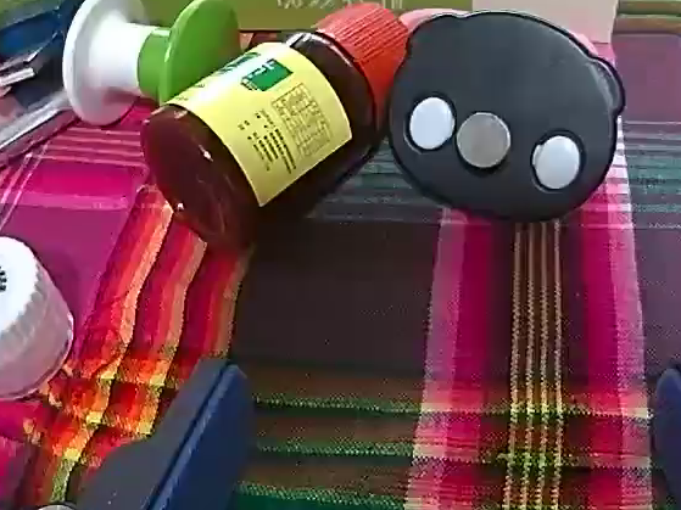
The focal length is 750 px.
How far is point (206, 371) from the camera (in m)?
0.103
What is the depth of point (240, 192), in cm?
12.8
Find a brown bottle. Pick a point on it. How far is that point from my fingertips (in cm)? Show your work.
Where the fingertips would meet: pixel (453, 388), depth ≈ 12.9 cm
Brown bottle: pixel (285, 121), depth ≈ 13.4 cm
Forward = object depth − fingertip depth = 13.4 − 12.9 = 0.5 cm
Right of the fingertips ≈ -3.0 cm
Down from the fingertips ≈ -4.8 cm
Total distance = √(forward² + right² + down²) = √(0.5² + (-3.0)² + (-4.8)²) = 5.7 cm
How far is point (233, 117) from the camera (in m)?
0.129
